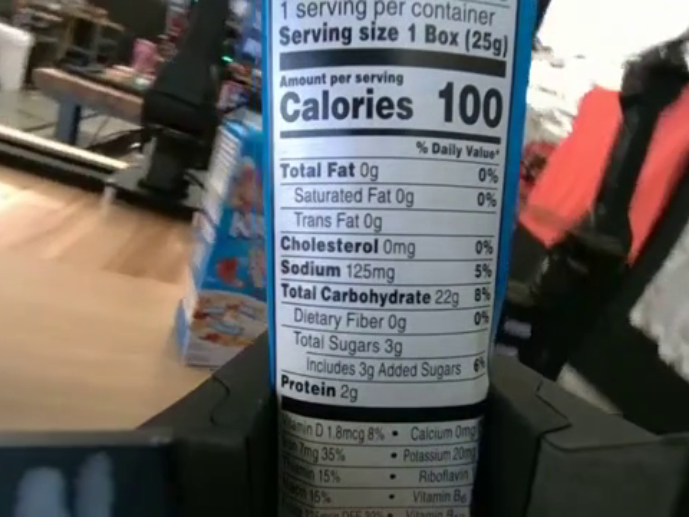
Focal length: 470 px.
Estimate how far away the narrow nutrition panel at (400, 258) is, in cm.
7.0
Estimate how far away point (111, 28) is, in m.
4.855
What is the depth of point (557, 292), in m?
0.708
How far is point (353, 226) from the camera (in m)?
0.063
